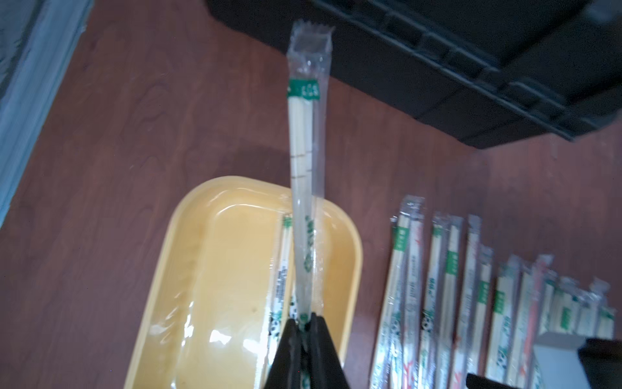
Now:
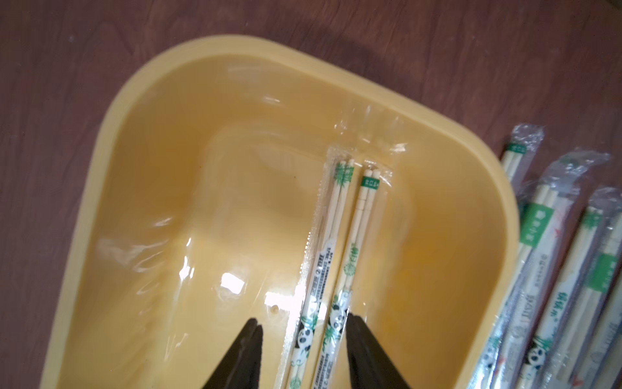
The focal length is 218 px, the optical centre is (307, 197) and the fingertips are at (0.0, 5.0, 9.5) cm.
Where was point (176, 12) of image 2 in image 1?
[189, 148]
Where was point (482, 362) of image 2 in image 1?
[392, 331]
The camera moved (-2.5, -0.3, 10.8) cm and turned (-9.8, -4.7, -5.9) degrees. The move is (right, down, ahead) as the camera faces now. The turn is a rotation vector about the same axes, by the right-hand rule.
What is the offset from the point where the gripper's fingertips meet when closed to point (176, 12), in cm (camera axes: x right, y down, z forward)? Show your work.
Same point in image 1: (189, 148)
Lens distortion: small
With the camera's turn undone = (189, 148) rotated by (9.8, 4.7, 5.9) degrees = (213, 98)
Shift in y = 98 - 12 = 86 px
Pixels from centre = 98 - 197 = -99 px
Depth = (focal length * move down - pixels from centre * move ahead) / shift = (218 * (-0.3) - (-99) * 10.8) / 86 = (-65.4 - (-1069.2)) / 86 = 1003.8 / 86 = 11.7 cm
Right of the camera: about -7.1 cm
Down from the camera: about -9.3 cm
Offset = (right, down, depth) - fingertips = (-7.1, -9.3, 11.7) - (0.0, 5.0, 9.5) = (-7.1, -14.3, 2.2) cm
Is that point where the fingertips would close? no
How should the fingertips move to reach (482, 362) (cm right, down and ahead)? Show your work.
Same point in image 1: (392, 331)
Lens distortion: small
With the camera's turn undone = (392, 331) rotated by (9.8, 4.7, 5.9) degrees = (393, 296)
Shift in x = 393 - 482 = -89 px
Pixels from centre = 393 - 307 = 86 px
Depth = (focal length * move right - pixels from centre * move ahead) / shift = (218 * (-2.5) - 86 * 10.8) / (-89) = (-545 - 928.8) / (-89) = -1473.8 / (-89) = 16.6 cm
Right of the camera: about 13.5 cm
Down from the camera: about 11.8 cm
Offset = (right, down, depth) - fingertips = (13.5, 11.8, 16.6) - (0.0, 5.0, 9.5) = (13.5, 6.8, 7.1) cm
Is that point where the fingertips would close? no
